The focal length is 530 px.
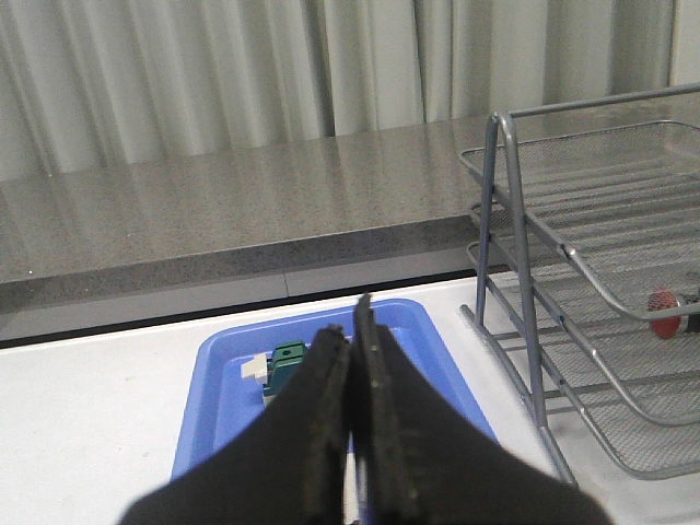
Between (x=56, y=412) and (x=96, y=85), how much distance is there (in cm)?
81.1

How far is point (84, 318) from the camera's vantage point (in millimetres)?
718

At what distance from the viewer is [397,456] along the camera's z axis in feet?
0.228

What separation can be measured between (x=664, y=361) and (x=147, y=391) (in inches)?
20.91

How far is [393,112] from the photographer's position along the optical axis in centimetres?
124.0

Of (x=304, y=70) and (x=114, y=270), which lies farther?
(x=304, y=70)

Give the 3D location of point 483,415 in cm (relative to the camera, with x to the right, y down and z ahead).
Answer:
(11.2, 14.9, 45.4)

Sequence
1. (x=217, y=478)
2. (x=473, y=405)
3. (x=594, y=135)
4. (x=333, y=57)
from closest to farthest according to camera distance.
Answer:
1. (x=217, y=478)
2. (x=473, y=405)
3. (x=594, y=135)
4. (x=333, y=57)

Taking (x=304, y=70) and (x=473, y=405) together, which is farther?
(x=304, y=70)

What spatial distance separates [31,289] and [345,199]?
17.28 inches

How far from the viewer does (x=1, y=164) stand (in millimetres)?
1184

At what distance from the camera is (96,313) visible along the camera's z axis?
71.6 cm

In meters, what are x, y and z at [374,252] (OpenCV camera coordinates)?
(0.032, 0.018, 0.718)

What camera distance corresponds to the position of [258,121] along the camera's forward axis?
1.198m

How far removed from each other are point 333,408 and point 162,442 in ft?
1.623

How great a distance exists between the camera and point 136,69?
45.88 inches

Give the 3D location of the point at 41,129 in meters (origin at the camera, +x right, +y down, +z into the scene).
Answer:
(-0.676, -0.237, 1.181)

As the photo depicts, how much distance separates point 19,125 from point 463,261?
1022 millimetres

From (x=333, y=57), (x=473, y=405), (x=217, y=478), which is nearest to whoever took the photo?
(x=217, y=478)

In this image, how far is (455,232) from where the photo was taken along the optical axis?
71.5 cm

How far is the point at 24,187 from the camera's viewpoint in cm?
114.6

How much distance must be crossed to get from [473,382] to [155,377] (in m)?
0.353

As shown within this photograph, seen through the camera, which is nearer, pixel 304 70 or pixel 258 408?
pixel 258 408
